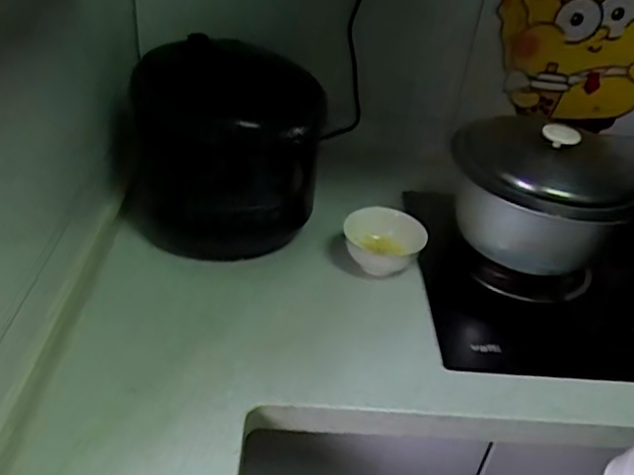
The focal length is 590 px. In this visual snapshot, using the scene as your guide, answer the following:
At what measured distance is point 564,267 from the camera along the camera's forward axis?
0.840 m

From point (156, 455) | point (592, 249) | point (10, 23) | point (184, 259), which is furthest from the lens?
point (184, 259)

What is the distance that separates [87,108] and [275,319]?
1.272ft

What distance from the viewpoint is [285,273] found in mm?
874

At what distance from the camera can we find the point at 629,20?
1008mm

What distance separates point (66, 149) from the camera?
2.660ft

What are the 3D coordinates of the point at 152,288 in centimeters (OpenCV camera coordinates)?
(-22.4, 6.9, 80.4)

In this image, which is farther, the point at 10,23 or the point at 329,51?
the point at 329,51

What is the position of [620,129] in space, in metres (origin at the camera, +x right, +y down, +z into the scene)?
(0.577, -0.206, 1.124)

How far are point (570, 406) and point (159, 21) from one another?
2.836 ft

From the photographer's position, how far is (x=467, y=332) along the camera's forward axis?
951 millimetres

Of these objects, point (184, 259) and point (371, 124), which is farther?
point (371, 124)

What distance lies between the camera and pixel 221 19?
3.089 ft

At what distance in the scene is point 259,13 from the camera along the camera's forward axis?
88.4cm

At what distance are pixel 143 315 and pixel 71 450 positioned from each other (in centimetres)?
19.4

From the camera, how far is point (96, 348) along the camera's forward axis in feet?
2.329

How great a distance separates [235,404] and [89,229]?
0.332 metres

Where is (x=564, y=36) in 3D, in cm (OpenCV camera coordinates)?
(40.9, -33.3, 97.9)

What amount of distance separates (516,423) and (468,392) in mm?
67

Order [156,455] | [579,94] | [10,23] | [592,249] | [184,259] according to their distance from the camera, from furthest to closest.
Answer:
[579,94] > [184,259] > [592,249] > [10,23] > [156,455]

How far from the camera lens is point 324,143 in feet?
3.760

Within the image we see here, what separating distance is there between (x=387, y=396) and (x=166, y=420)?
0.872 ft

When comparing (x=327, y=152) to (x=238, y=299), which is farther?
(x=327, y=152)
